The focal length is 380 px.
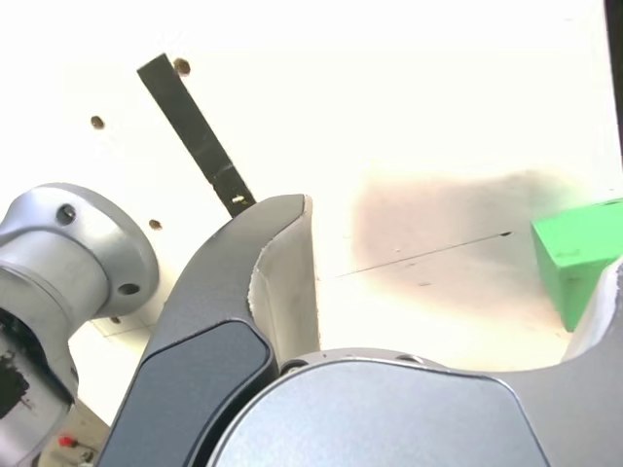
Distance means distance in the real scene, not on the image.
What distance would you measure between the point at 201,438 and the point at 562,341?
239mm

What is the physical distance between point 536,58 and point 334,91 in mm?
84

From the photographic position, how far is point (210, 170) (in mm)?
211

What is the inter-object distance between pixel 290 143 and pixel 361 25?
0.063 meters

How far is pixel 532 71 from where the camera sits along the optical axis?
0.155 meters

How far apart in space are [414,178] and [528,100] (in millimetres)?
58

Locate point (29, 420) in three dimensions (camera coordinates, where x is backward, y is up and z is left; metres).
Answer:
(-0.184, -0.091, 0.137)

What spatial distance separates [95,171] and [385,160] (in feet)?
0.561

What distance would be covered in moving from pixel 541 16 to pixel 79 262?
10.26 inches

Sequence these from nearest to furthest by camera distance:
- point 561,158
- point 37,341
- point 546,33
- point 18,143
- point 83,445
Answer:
1. point 546,33
2. point 561,158
3. point 37,341
4. point 18,143
5. point 83,445

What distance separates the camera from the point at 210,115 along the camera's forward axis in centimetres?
19.3

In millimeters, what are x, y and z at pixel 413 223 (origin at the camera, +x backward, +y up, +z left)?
(-203, 6, -56)

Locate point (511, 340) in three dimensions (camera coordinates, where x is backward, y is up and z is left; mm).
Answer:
(-232, -65, -125)

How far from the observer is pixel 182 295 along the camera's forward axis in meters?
0.082

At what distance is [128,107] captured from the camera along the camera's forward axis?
0.657ft

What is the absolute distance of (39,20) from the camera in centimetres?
18.5

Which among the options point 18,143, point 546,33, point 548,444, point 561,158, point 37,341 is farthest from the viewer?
point 18,143

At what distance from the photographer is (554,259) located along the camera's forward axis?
6.36 inches

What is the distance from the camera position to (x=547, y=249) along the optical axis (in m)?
0.168

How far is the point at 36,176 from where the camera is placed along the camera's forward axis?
0.782 feet

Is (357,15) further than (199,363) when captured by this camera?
Yes

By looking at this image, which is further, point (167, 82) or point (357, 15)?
point (167, 82)

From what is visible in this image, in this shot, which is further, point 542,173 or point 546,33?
point 542,173
